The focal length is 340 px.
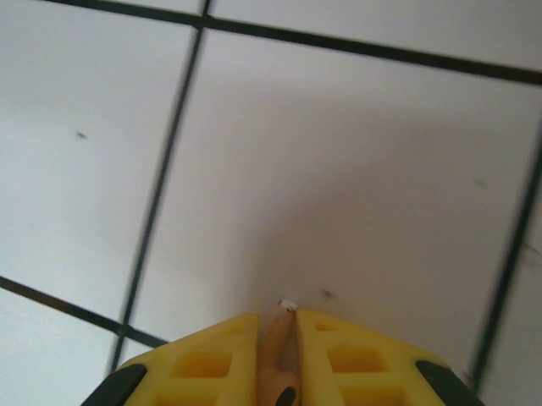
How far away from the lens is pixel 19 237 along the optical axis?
0.115m

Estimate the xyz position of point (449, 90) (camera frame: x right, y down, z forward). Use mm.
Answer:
(47, -31, 88)

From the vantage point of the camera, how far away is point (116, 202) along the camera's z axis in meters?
0.107

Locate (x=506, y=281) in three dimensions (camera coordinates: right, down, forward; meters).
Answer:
(0.060, 0.019, 0.084)

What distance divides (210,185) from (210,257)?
0.071 feet

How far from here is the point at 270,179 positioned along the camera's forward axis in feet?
0.319

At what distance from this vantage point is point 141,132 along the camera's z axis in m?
0.106

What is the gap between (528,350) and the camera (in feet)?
0.272

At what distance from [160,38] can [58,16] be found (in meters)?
0.040

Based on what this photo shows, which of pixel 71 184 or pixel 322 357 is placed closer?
pixel 322 357

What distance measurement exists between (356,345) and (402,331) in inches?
1.05

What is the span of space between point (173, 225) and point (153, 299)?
24 millimetres

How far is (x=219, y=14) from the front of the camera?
0.333 ft

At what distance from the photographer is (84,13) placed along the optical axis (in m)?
0.111

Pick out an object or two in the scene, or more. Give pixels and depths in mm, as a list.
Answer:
- tiled table (338,153): 93 mm
- loose earbud (273,347): 93 mm

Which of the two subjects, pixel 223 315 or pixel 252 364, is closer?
pixel 252 364

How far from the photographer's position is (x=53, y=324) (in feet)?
0.366
